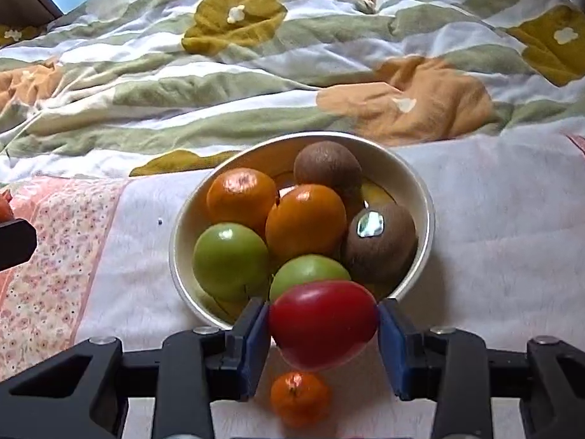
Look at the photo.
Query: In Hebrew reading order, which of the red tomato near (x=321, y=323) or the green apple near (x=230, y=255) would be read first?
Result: the red tomato
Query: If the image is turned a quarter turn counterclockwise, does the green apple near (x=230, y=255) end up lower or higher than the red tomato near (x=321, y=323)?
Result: lower
